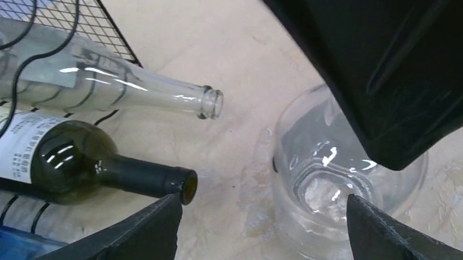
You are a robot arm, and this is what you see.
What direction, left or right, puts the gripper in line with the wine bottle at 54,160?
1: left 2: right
1: left
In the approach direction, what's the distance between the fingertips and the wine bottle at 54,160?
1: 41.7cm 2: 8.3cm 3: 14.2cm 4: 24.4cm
2: 8.3cm
